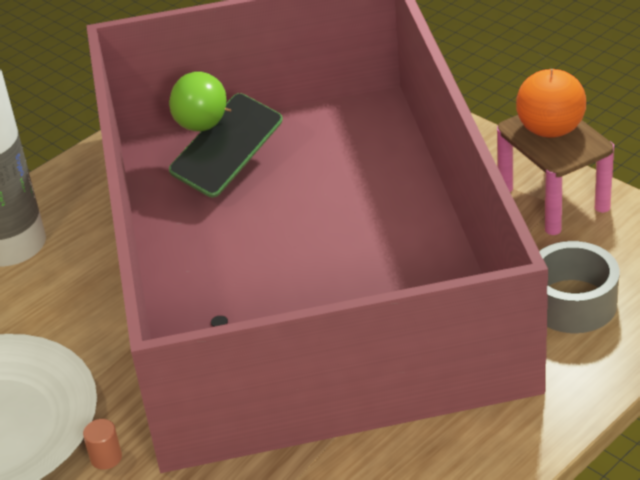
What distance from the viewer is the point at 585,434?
1435 mm

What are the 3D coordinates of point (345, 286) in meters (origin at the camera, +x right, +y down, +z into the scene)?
(0.029, 0.052, 1.630)

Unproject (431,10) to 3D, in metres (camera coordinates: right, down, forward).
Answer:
(0.262, -0.540, 3.399)

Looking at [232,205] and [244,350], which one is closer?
[244,350]

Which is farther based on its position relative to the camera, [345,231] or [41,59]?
[41,59]

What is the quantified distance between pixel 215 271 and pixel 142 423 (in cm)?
23.9

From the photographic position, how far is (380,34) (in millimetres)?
1871

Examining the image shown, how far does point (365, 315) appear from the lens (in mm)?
1364

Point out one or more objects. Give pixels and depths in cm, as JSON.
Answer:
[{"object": "cylinder", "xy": [102, 444], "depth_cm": 143.0}]

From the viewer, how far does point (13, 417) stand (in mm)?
1516

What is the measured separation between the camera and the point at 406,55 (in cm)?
183.7

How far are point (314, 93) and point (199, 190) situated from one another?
0.256 m

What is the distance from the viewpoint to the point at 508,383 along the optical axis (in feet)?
4.791

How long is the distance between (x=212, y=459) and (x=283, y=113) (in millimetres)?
601

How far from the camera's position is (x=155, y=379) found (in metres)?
1.363

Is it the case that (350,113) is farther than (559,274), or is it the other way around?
(350,113)

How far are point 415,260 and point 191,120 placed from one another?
1.070 feet

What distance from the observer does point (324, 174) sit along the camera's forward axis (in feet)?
5.882
